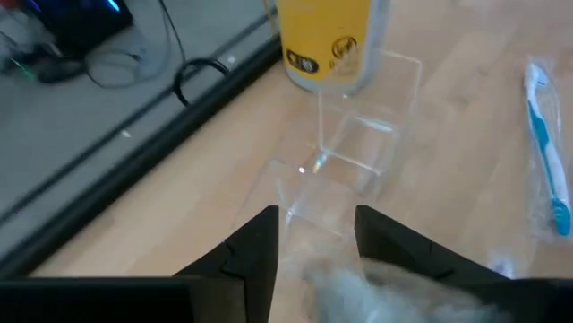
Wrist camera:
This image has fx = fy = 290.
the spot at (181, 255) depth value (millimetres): 233
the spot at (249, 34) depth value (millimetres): 1838
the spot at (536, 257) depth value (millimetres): 207
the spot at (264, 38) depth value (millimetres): 1796
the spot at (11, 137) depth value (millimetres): 1552
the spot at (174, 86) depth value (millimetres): 1374
